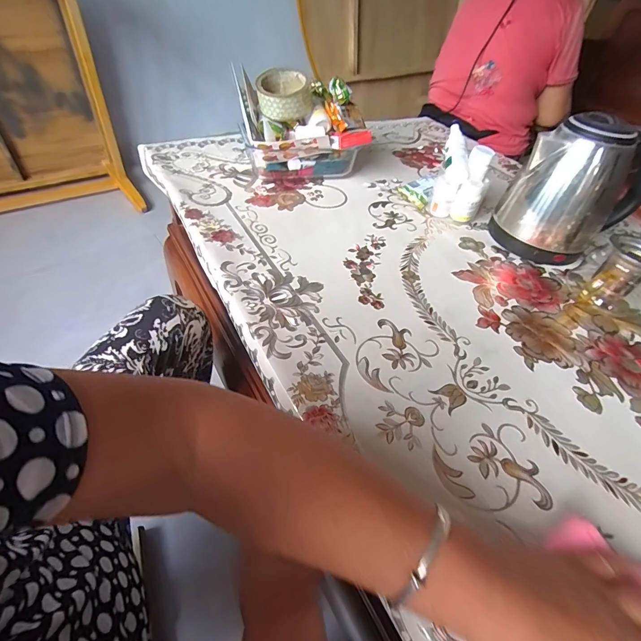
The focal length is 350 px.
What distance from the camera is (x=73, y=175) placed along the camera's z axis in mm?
1486

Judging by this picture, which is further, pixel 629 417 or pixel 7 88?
pixel 7 88

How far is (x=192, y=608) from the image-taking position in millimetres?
686

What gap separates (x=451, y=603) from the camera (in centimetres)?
20.5

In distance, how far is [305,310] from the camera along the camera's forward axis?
436mm

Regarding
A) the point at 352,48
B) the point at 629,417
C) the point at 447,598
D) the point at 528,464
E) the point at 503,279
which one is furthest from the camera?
the point at 352,48

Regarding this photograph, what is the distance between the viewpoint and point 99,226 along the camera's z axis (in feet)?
4.336

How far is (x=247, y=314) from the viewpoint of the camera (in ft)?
1.388

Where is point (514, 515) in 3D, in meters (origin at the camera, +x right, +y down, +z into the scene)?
(0.162, 0.163, 0.296)

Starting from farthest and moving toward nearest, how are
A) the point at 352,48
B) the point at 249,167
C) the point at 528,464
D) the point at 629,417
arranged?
the point at 352,48
the point at 249,167
the point at 629,417
the point at 528,464

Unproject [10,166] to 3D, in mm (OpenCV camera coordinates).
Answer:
(-1168, -579, 1329)

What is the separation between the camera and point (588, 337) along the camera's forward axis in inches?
17.75

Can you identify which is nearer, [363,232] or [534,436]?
[534,436]

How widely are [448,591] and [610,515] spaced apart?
0.200 meters

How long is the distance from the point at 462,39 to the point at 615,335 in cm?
100.8

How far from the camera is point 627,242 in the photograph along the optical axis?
47.8 cm

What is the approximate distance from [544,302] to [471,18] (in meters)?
1.004

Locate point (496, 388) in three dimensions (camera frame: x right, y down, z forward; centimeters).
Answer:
(19.1, 7.4, 38.3)

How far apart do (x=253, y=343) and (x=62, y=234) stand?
124.7 centimetres

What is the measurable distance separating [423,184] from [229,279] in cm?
41.5

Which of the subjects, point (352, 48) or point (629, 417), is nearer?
point (629, 417)

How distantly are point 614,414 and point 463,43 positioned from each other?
3.653 feet

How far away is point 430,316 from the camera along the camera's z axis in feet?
1.479
